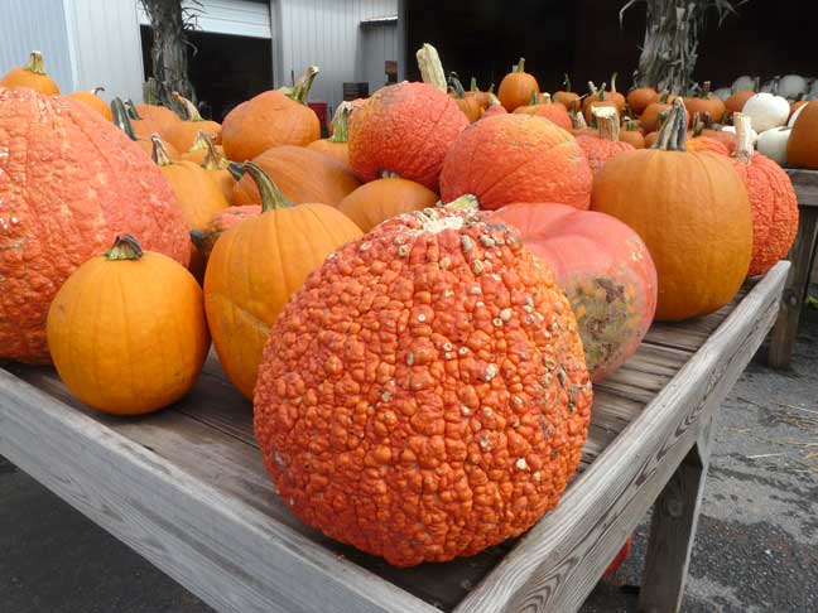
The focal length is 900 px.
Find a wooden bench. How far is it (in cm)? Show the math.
Position in the image: (798, 268)
Opposite edges: (780, 366), (811, 172)
Apparent span = sqrt((811 - 780)^2 + (366 - 172)^2) = 196 px
True span: about 70.6 cm
Distance from the camera = focal length * true span / apparent span = 900 * 70.6 / 196 = 324.2 cm
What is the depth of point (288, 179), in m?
1.973
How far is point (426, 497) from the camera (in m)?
1.367
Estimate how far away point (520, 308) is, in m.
1.384
